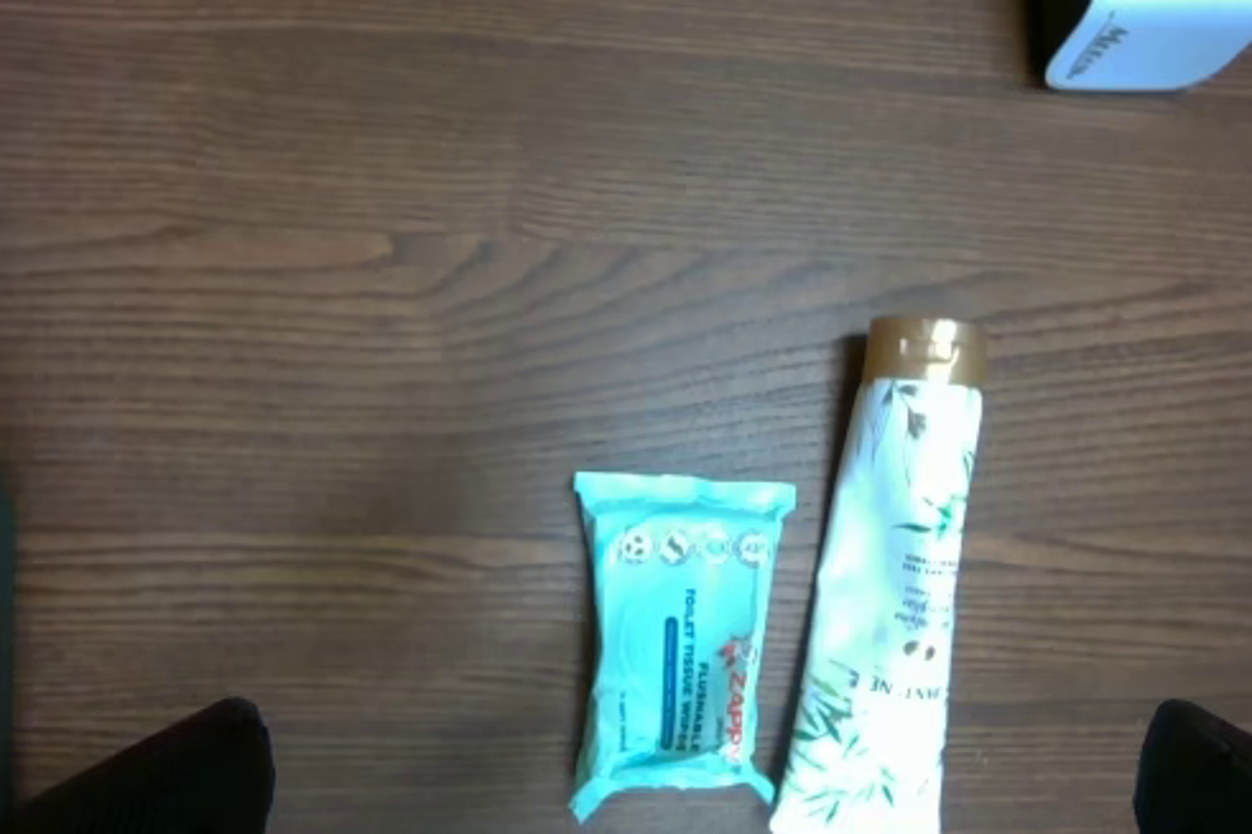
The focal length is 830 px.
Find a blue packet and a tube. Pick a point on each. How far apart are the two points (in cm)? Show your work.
Blue packet: at (682, 531), depth ≈ 31.9 cm
Tube: at (858, 794), depth ≈ 32.2 cm
Difference in the image plane ≈ 12.4 cm
Depth difference = 32.2 - 31.9 = 0.3 cm
Distance = √(difference in the image plane² + depth difference²) = √(12.4² + 0.3²) = 12.4 cm
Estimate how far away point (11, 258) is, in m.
0.316
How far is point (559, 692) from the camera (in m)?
0.331
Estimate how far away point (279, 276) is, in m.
0.330
